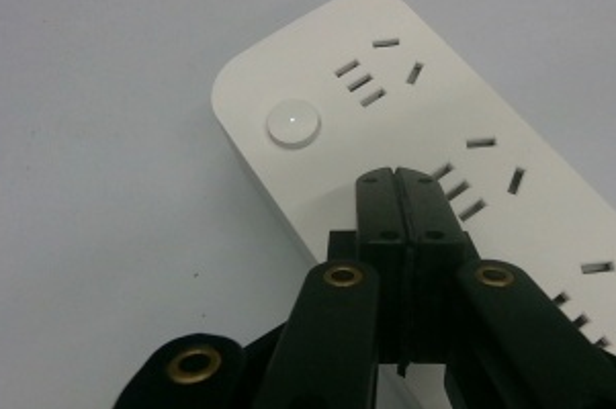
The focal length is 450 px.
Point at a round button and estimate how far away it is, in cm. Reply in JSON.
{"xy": [293, 117], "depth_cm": 12.1}
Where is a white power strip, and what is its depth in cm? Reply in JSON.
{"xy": [350, 97], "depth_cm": 12.4}
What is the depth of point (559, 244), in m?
0.108
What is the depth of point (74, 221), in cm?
15.0
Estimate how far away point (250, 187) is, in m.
0.151
